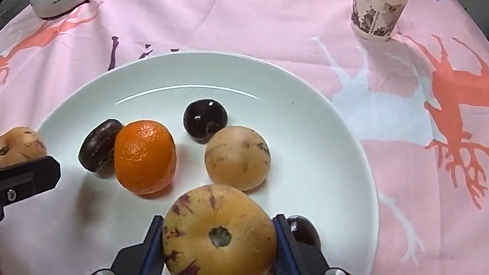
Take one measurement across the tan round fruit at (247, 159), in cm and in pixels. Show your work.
Real size ≈ 4.1 cm
Edges: (206, 147), (270, 167)
Size in pixels = sqrt((270 - 206)^2 + (167 - 147)^2) = 67 px
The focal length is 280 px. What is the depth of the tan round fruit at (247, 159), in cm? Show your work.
Depth = focal length * real size / size in pixels = 280 * 4.1 / 67 = 17.1 cm
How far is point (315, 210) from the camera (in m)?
0.169
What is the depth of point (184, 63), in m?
0.233
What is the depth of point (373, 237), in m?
0.133
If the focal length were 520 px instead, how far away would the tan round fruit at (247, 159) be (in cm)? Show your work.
Depth = focal length * real size / size in pixels = 520 * 4.1 / 67 = 31.8 cm
